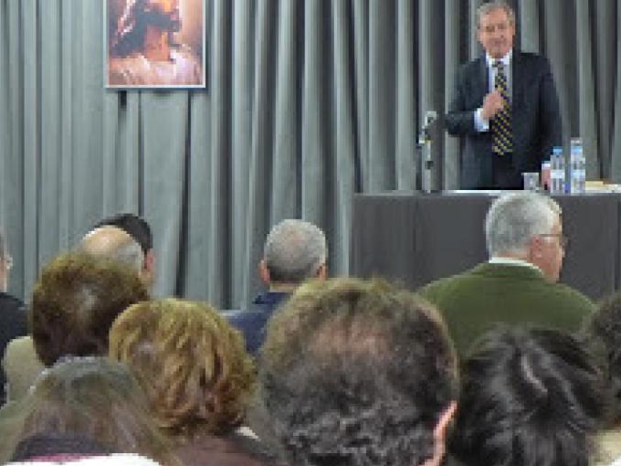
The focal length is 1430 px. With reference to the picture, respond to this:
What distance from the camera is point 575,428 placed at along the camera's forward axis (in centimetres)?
188

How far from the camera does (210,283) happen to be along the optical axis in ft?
28.7

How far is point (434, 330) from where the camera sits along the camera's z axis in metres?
1.66

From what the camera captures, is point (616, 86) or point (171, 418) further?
point (616, 86)

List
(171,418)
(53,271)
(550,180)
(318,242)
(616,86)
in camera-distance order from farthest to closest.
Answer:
(616,86) > (550,180) > (318,242) > (53,271) > (171,418)

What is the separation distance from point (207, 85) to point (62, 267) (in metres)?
5.64

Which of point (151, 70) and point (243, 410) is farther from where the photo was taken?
point (151, 70)

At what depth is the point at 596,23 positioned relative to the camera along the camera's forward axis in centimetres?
797

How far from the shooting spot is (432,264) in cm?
597

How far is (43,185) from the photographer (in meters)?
9.06

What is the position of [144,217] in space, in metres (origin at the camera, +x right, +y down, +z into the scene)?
(-1.03, -0.09, 8.88)

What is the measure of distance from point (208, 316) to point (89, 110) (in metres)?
6.54

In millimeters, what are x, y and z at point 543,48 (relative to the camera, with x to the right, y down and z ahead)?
(1300, -1027, 8052)

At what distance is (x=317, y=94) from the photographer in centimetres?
841

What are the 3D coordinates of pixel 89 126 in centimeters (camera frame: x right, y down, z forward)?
(-138, -67, 894)

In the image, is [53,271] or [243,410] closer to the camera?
[243,410]

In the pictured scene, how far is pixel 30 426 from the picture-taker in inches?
76.7

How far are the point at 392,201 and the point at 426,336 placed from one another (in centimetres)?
440

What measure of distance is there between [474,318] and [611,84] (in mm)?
4439

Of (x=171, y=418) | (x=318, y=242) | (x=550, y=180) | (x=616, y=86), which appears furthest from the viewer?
(x=616, y=86)

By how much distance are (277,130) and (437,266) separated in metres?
2.77

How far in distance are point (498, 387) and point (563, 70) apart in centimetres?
628

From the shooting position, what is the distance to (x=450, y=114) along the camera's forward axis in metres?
6.57
